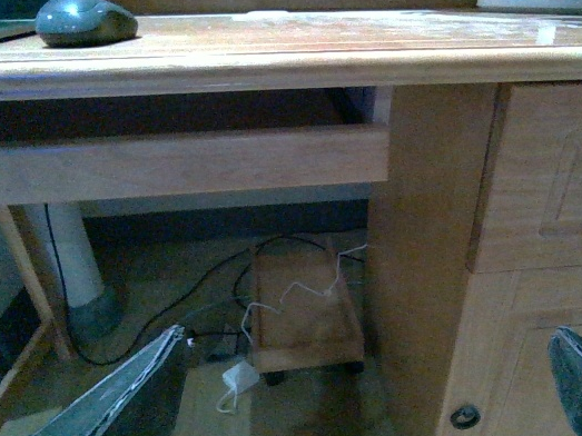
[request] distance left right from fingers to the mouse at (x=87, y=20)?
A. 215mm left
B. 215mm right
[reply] A
